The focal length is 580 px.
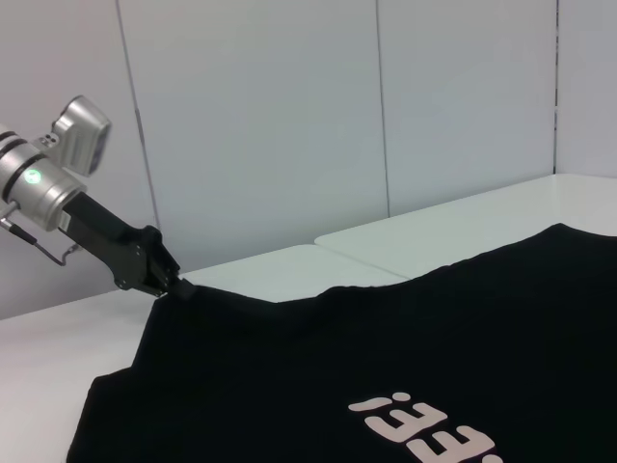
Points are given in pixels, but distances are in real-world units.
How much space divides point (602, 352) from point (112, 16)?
0.69 m

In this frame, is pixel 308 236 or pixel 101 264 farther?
pixel 308 236

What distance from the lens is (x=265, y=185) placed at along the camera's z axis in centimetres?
91.5

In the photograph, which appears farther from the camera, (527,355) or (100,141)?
(100,141)

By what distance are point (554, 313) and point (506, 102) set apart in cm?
62.3

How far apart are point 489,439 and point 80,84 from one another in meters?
0.66

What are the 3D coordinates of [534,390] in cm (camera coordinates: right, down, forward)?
(16.4, 11.8, 44.1)

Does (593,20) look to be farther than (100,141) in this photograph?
Yes

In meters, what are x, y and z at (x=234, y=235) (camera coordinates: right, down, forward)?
(-0.125, 0.005, 0.909)

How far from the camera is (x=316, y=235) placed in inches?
38.40

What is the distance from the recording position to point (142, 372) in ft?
1.69

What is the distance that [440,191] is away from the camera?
1.07 meters

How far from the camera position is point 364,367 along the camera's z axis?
1.615ft

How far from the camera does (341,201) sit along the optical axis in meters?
0.98

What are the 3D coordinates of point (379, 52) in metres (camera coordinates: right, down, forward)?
(0.105, -0.292, 0.951)

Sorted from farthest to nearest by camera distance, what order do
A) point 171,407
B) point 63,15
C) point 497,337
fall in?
1. point 63,15
2. point 497,337
3. point 171,407

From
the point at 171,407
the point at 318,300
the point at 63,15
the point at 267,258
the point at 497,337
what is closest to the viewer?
the point at 171,407

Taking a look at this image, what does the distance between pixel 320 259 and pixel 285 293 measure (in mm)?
125

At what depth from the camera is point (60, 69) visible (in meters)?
0.76

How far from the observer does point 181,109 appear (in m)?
0.83

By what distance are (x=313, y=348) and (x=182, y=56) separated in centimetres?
49.1

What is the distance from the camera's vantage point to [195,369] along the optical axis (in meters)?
0.51

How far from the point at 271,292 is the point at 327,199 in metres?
0.30
